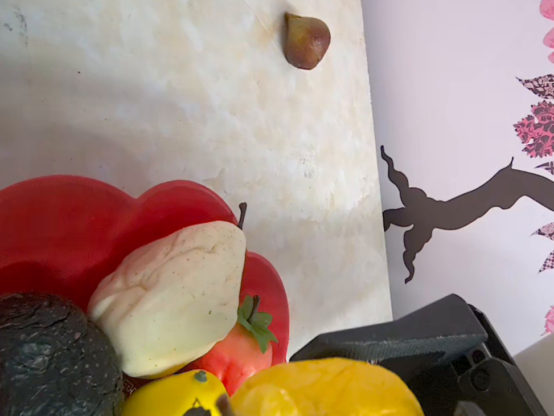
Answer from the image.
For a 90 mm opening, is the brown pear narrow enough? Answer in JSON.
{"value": true}

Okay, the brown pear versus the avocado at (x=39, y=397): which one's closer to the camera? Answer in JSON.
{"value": "avocado"}

